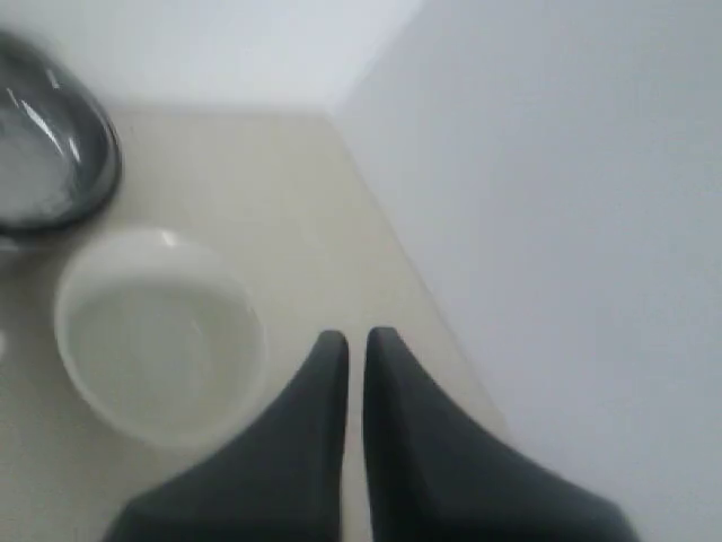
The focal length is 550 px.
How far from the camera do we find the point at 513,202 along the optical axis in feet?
1.86

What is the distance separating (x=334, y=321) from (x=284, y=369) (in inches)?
3.48

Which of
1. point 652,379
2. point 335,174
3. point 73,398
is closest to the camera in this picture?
point 73,398

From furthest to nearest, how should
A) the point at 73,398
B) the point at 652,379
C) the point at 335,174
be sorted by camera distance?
the point at 335,174 → the point at 652,379 → the point at 73,398

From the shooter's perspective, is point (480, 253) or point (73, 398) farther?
point (480, 253)

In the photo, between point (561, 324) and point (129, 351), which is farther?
point (561, 324)

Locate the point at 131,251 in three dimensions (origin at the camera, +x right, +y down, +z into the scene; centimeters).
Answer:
(-16.1, 0.4, 39.5)

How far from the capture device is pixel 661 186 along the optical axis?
47.5 centimetres

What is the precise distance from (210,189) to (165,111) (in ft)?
0.31

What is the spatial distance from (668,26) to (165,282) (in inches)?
17.54

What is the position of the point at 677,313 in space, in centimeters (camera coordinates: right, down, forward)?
(27.4, 5.8, 48.3)

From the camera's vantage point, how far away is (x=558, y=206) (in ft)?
1.76

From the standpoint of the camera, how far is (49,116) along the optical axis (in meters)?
0.45

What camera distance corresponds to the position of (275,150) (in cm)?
63.4

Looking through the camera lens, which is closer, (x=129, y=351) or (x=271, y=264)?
(x=129, y=351)

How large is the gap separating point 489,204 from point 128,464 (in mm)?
409

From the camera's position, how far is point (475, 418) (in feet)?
1.97

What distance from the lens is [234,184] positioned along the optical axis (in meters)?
0.55

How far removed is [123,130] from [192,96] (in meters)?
0.11

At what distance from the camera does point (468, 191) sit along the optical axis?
60.0 centimetres

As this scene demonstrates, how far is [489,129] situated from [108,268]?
382mm

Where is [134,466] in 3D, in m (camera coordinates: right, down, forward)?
(-0.139, 0.137, 0.348)

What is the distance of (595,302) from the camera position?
1.733 ft
